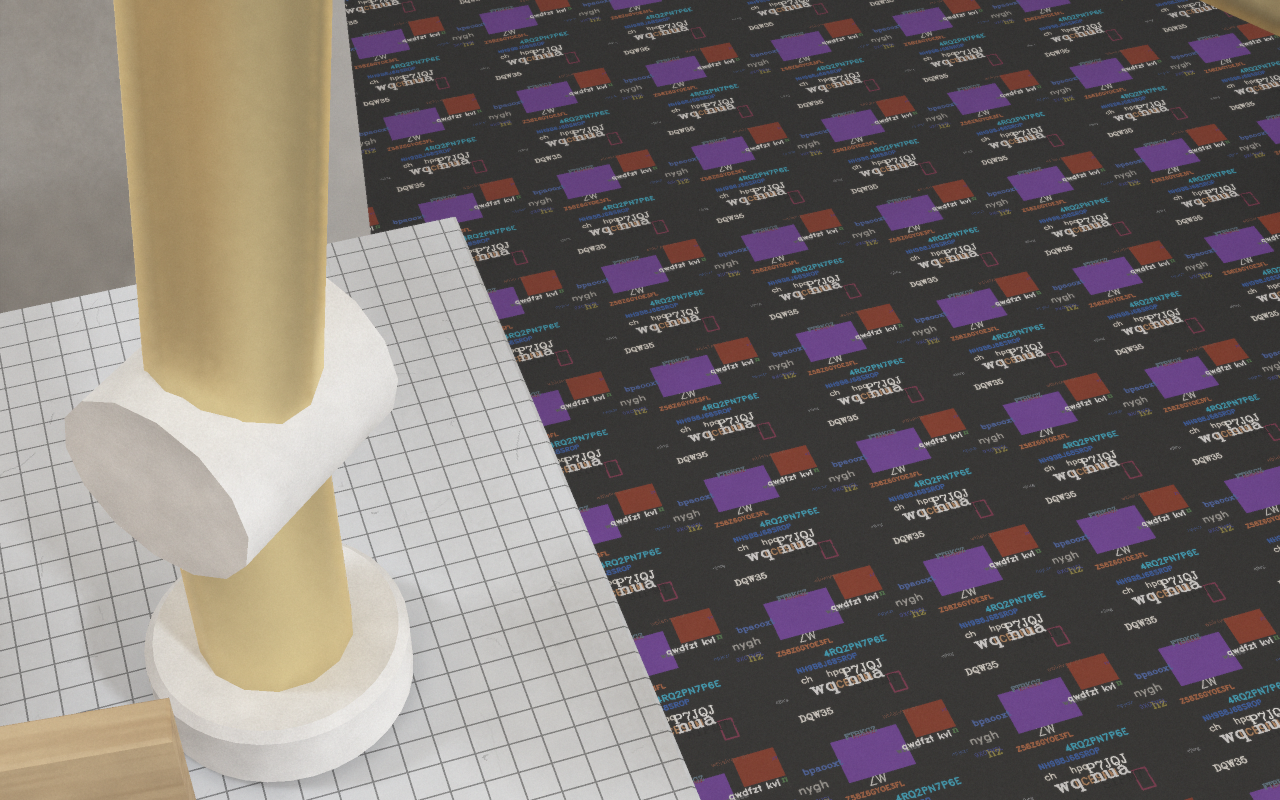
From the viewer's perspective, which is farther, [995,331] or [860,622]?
[995,331]

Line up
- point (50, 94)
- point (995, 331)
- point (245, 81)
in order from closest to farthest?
point (245, 81)
point (50, 94)
point (995, 331)

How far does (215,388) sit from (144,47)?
14.8 centimetres

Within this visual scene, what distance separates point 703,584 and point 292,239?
121.3 centimetres

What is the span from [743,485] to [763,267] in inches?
11.97

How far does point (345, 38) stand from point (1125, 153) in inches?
44.66

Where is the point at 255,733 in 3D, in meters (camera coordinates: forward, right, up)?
(0.825, -0.155, -0.134)

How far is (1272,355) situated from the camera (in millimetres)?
2053

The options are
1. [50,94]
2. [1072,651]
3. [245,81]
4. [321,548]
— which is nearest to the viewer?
[245,81]

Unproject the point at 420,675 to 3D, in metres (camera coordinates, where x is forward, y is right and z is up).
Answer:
(0.887, -0.095, -0.119)

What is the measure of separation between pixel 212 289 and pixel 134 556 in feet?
0.99

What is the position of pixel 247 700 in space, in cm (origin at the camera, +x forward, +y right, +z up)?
(83.5, -16.0, -12.3)

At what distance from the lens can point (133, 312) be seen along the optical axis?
104.1 centimetres

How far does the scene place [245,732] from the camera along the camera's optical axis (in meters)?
0.82

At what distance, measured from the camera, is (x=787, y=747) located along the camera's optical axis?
172.3 cm

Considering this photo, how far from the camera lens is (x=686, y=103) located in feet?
7.62

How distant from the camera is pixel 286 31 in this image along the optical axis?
59.2 centimetres

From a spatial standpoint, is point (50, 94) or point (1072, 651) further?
point (1072, 651)

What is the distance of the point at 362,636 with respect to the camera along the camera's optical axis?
0.86 metres

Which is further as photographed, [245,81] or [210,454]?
[210,454]

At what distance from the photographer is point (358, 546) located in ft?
3.07

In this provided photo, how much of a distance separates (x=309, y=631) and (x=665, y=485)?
1.11 metres

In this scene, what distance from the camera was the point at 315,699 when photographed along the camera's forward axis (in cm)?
83.6
